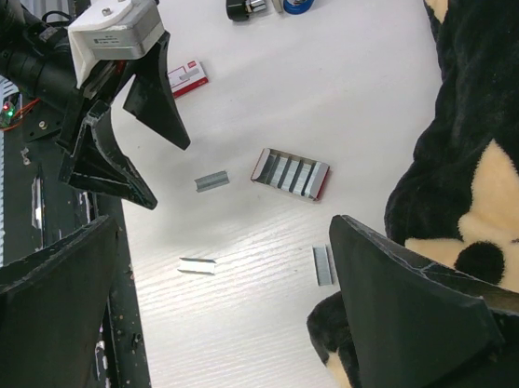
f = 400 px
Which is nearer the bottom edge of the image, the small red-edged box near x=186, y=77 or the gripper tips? The gripper tips
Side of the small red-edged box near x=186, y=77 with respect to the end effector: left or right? Left
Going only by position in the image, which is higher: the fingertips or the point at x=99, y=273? The fingertips
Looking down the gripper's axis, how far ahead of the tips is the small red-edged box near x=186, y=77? 13.1 in
